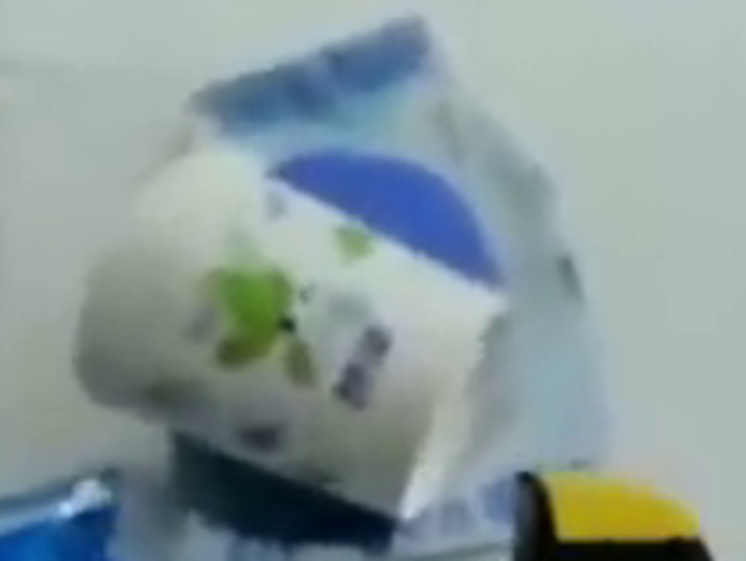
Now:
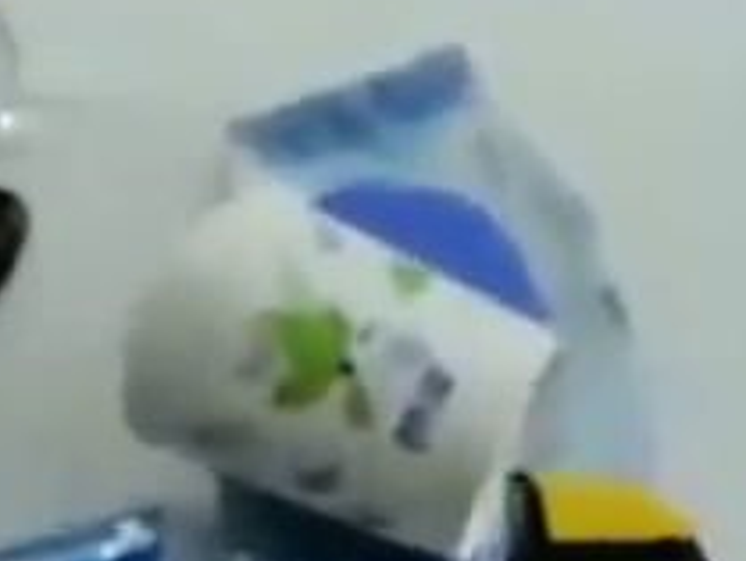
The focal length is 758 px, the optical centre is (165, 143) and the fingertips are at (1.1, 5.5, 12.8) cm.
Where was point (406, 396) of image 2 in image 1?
[346, 354]
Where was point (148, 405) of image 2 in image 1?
[101, 367]
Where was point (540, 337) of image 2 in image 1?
[488, 301]
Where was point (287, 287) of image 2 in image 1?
[235, 250]
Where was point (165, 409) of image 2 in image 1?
[118, 370]
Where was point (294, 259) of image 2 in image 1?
[244, 223]
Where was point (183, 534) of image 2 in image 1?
[138, 492]
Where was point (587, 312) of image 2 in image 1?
[541, 279]
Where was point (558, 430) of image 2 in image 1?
[508, 393]
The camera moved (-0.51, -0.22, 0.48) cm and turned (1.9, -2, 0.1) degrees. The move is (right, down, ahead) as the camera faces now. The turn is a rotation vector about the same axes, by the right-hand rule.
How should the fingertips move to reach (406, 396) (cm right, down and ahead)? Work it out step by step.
Match in image 1: (346, 354)
Lens distortion: too large to triangulate
Depth ≈ 13.0 cm
Right of the camera ≈ 4.5 cm
Down from the camera ≈ 4.7 cm
Offset = (right, down, depth) - fingertips = (4.5, 4.7, 13.0) - (1.1, 5.5, 12.8) = (3.4, -0.8, 0.2) cm
Would the fingertips close on that exact spot? maybe
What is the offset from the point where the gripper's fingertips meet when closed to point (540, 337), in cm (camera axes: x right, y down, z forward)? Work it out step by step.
Match in image 1: (488, 301)
Lens distortion: too large to triangulate
Depth ≈ 13.6 cm
Right of the camera ≈ 7.6 cm
Down from the camera ≈ 3.9 cm
Offset = (right, down, depth) - fingertips = (7.6, 3.9, 13.6) - (1.1, 5.5, 12.8) = (6.5, -1.6, 0.8) cm
Would the fingertips close on that exact spot? no
